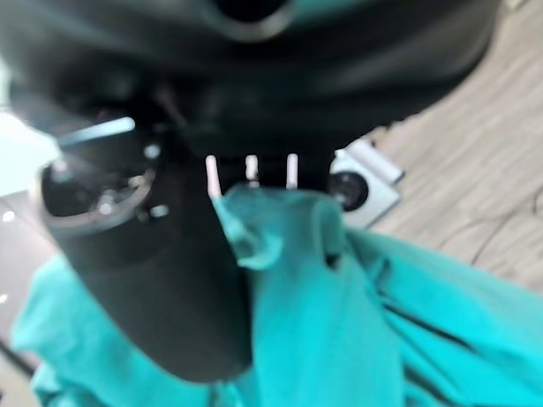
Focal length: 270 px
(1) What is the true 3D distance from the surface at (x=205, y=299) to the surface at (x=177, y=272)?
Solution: ~1.2 cm
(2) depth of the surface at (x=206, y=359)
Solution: The surface at (x=206, y=359) sits about 7.8 cm away.
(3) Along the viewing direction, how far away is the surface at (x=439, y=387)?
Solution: Its depth is about 9.3 cm.
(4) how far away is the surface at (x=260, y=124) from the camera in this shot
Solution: I'd say 6.5 cm.
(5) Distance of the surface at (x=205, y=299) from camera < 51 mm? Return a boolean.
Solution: False
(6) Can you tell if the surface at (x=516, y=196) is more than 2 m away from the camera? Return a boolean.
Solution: False
